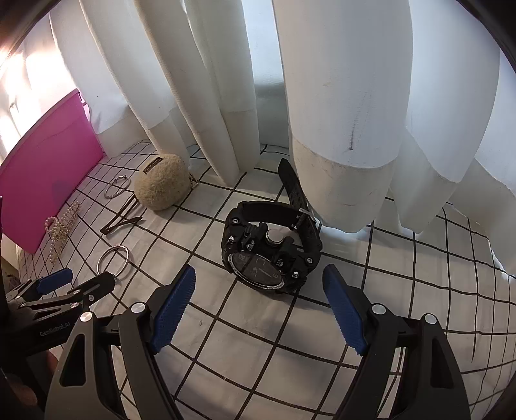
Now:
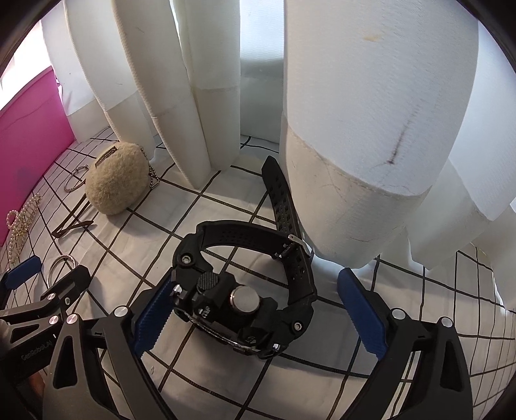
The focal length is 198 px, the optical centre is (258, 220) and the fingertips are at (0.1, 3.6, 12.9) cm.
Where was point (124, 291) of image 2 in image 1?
[176, 264]
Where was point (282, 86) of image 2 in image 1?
[285, 105]
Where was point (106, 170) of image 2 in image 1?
[157, 174]
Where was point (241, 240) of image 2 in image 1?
[267, 216]
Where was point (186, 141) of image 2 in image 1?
[220, 151]
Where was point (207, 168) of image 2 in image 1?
[236, 170]
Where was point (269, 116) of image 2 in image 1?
[279, 128]
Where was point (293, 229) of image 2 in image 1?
[303, 206]
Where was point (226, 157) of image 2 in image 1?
[251, 161]
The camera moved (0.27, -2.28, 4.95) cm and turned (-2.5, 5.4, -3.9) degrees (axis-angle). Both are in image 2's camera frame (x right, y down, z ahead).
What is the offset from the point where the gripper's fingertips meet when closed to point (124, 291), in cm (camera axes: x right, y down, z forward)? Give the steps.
In image 1: (176, 264)
Lens distortion: too large to triangulate
Estimated depth: about 11.0 cm
Right of the camera: about -9.5 cm
Down from the camera: about 5.1 cm
Offset = (right, down, depth) - fingertips = (-9.5, 5.1, 11.0) - (0.1, 3.6, 12.9) = (-9.6, 1.5, -1.9) cm
Between the fingers? no
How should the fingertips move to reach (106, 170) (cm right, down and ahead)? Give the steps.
In image 1: (157, 174)
Lens distortion: too large to triangulate
Estimated depth: about 11.8 cm
Right of the camera: about -11.9 cm
Down from the camera: about -3.9 cm
Offset = (right, down, depth) - fingertips = (-11.9, -3.9, 11.8) - (0.1, 3.6, 12.9) = (-12.0, -7.5, -1.1) cm
Between the fingers? no
